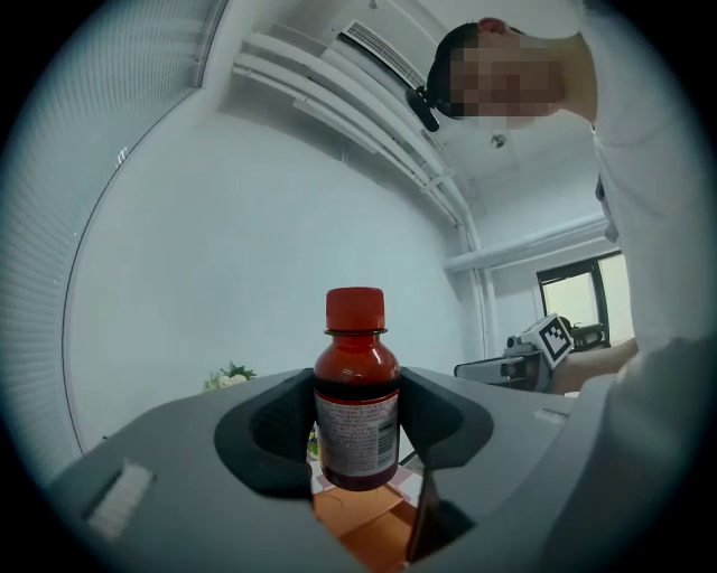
Q: Depth check: which is nearer the camera, the small bottle or pixel (351, 257)?
A: the small bottle
